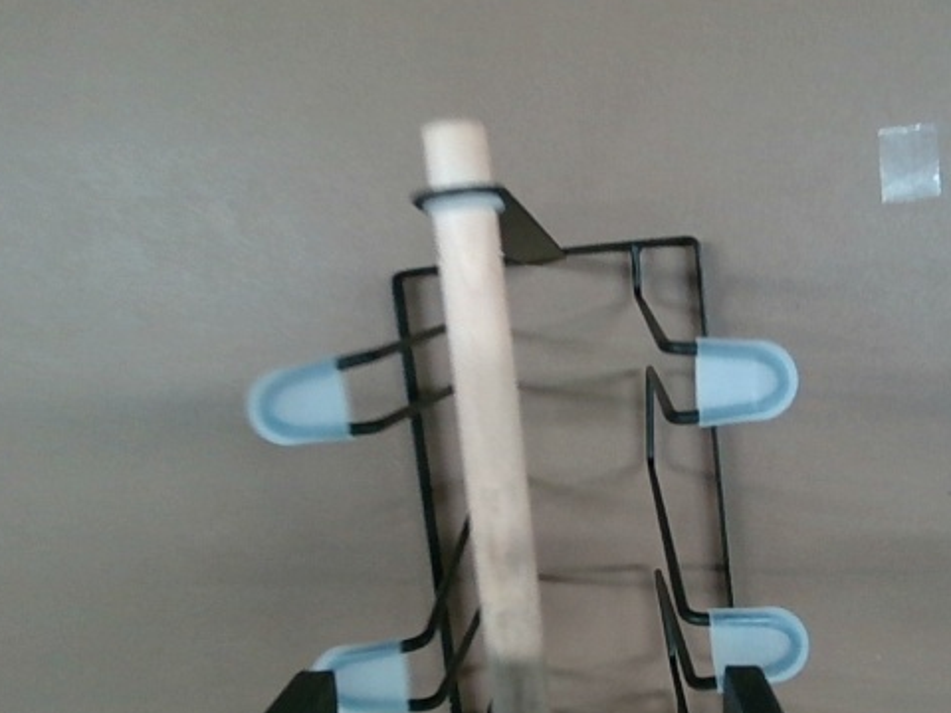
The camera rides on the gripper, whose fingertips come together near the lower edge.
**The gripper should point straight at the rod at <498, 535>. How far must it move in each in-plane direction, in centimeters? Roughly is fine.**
The lateral and vertical move bringing the gripper in line with the rod at <498, 535> is 1 cm to the left and 3 cm up.

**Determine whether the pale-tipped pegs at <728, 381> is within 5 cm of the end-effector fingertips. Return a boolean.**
false

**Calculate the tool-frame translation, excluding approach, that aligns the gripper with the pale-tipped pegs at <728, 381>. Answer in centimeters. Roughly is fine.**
The in-plane displacement from the gripper axis to the pale-tipped pegs at <728, 381> amounts to 5 cm to the right and 7 cm up.

